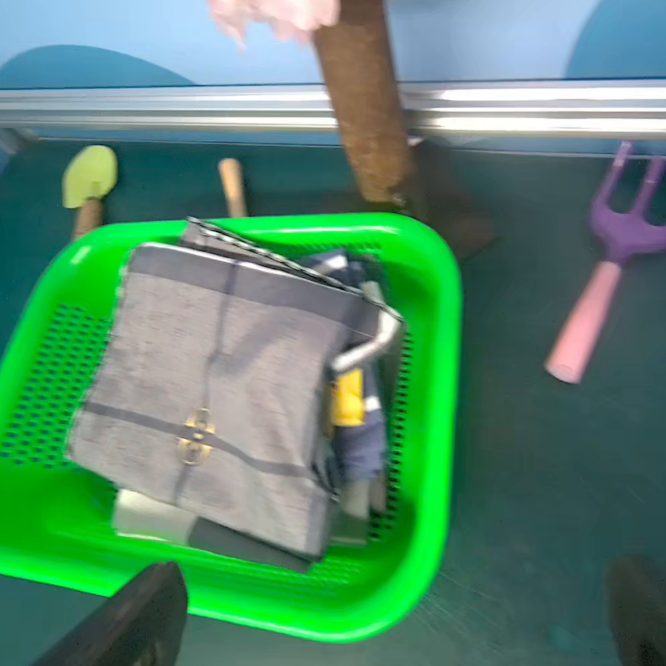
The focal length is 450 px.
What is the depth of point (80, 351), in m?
0.400
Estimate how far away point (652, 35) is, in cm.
36.7
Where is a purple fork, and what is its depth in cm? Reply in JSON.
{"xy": [630, 237], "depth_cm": 39.5}
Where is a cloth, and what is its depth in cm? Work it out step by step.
Location: (200, 416)
Edges: (191, 511), (266, 268)
Span in pixels = √((266 - 191)² + (511 - 268)²) = 254 px
True span ≈ 18.3 cm
Depth = focal length · true span / span in pixels = 450 · 18.3 / 254 = 32.4 cm
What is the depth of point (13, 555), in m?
0.321
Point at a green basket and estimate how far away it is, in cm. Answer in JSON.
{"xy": [31, 511], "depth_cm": 34.8}
